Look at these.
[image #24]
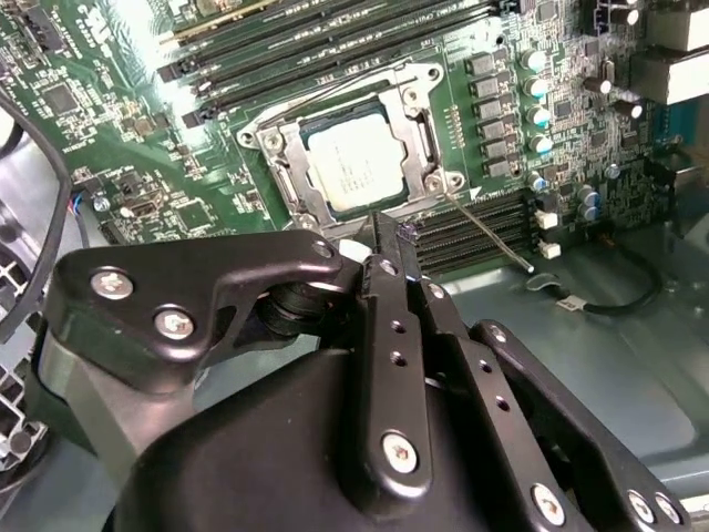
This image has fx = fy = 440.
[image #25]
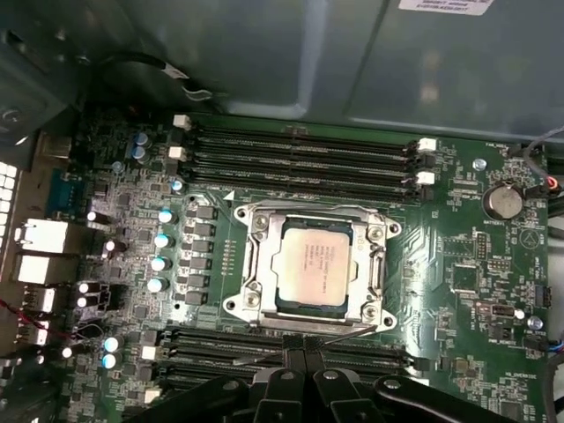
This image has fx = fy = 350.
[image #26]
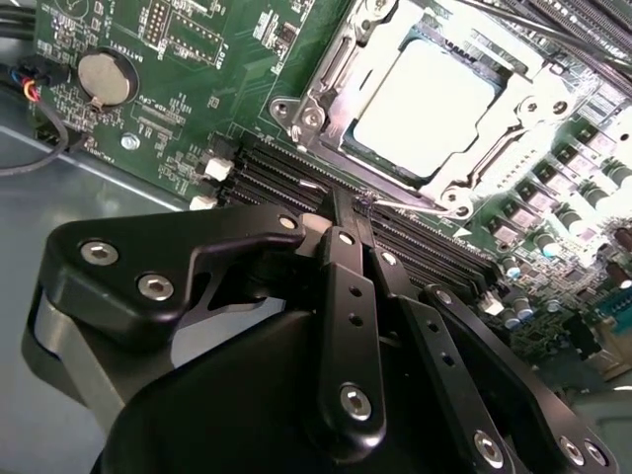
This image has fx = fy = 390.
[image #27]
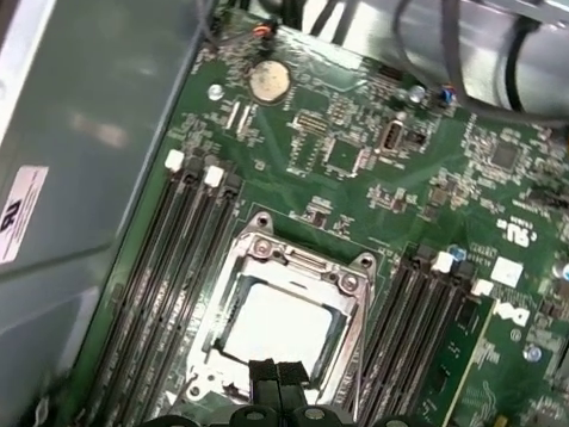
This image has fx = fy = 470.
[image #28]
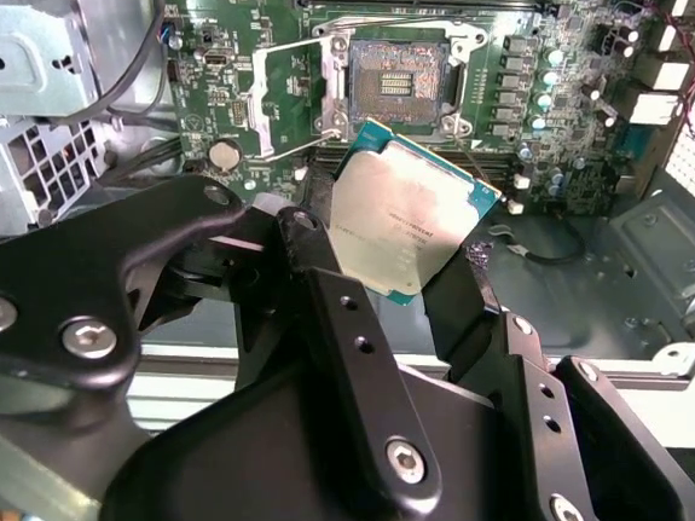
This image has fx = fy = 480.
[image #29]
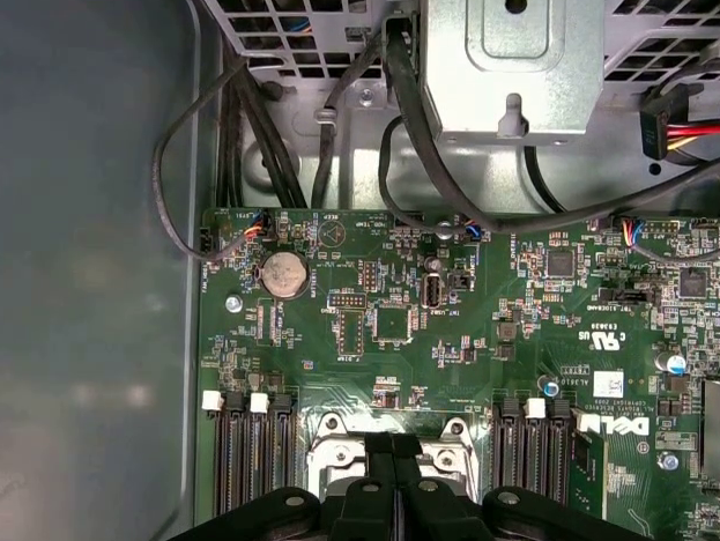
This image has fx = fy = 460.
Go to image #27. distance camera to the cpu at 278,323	0.233 m
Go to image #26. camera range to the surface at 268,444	0.058 m
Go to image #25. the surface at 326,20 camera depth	0.134 m
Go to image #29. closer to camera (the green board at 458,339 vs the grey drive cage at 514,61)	the grey drive cage
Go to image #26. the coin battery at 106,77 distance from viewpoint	0.150 m
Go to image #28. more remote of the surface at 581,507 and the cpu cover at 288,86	the cpu cover at 288,86
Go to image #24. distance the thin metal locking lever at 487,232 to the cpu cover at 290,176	0.110 m
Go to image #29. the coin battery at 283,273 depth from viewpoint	0.202 m
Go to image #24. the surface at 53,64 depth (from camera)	0.194 m
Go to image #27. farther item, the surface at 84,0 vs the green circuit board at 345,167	the green circuit board at 345,167
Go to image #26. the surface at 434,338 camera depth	0.090 m
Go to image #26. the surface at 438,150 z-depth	0.157 m
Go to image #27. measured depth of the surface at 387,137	0.228 m
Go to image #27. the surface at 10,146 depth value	0.094 m
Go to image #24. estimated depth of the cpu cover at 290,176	0.221 m
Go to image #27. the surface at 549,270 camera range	0.244 m
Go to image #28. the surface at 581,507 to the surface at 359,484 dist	0.036 m
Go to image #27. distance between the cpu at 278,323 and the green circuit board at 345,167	0.084 m
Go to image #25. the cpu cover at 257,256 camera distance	0.207 m
